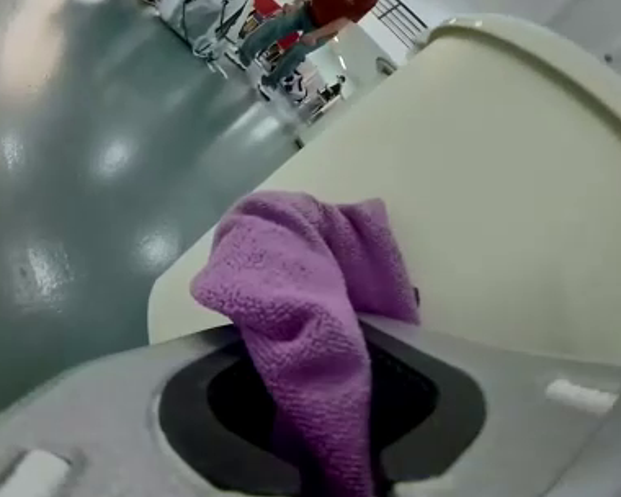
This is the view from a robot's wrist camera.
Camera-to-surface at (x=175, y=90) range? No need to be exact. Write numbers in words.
five hundred eighty-six millimetres

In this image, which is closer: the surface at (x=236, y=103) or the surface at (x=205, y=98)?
the surface at (x=205, y=98)

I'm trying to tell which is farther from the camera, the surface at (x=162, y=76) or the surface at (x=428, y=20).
the surface at (x=428, y=20)

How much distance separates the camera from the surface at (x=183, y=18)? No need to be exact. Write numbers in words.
six hundred fifty-nine millimetres

